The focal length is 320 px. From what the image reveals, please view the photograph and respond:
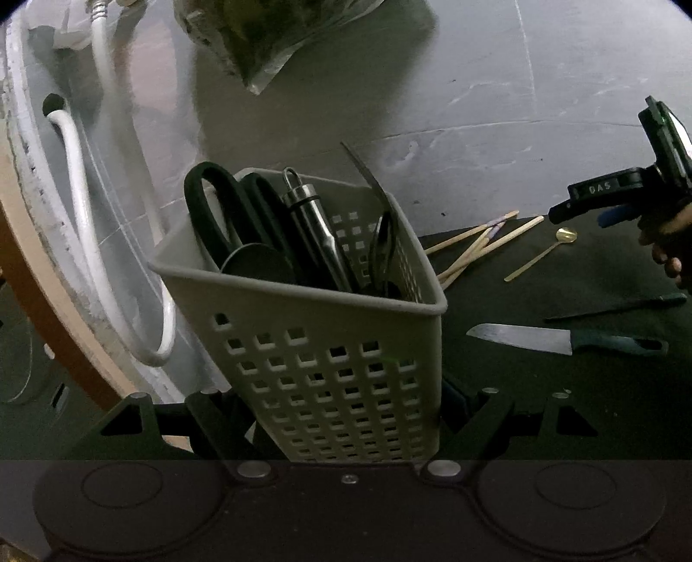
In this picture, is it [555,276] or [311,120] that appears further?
[311,120]

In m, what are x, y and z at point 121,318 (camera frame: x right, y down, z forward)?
(-0.211, 0.022, 0.243)

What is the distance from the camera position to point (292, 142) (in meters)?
0.350

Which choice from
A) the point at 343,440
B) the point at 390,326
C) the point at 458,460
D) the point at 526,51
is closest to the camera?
the point at 458,460

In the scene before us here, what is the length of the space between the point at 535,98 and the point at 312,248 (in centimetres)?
39.0

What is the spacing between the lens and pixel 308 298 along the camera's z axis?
7.8 cm

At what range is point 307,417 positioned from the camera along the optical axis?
0.104 m

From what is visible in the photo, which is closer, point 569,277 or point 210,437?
point 210,437

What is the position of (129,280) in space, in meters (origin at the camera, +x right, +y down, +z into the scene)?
(-0.332, -0.022, 0.405)

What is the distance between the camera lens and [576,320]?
9.41 inches

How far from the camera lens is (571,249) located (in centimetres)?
32.1

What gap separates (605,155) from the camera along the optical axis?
34.6 cm

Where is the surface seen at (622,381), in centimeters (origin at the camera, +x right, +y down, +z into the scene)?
(21.0, 6.7, 17.6)

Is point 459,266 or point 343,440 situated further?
point 459,266

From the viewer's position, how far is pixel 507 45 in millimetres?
274

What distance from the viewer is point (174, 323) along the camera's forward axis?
383 millimetres

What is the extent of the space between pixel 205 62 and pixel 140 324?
380mm

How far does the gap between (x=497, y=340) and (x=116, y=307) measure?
0.336 metres

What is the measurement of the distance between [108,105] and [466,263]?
512mm

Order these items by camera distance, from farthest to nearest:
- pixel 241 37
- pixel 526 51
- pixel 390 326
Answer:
pixel 526 51 → pixel 241 37 → pixel 390 326

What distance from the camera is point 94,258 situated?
21.7 cm

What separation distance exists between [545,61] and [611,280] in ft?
0.956

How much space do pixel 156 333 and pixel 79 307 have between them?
15.0cm
